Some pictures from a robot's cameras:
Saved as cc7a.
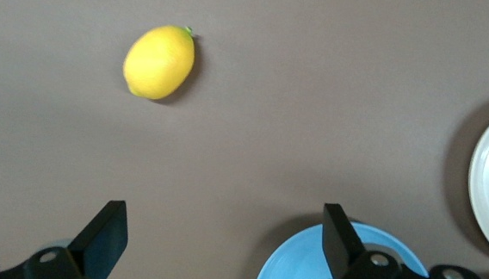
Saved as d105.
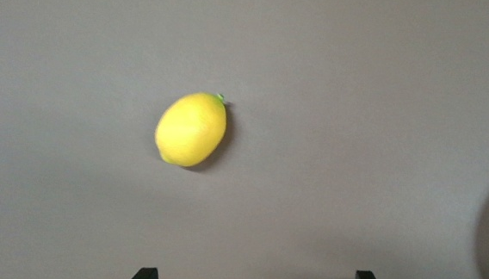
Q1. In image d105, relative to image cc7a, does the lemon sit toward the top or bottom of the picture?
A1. bottom

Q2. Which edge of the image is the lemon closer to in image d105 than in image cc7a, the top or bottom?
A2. bottom

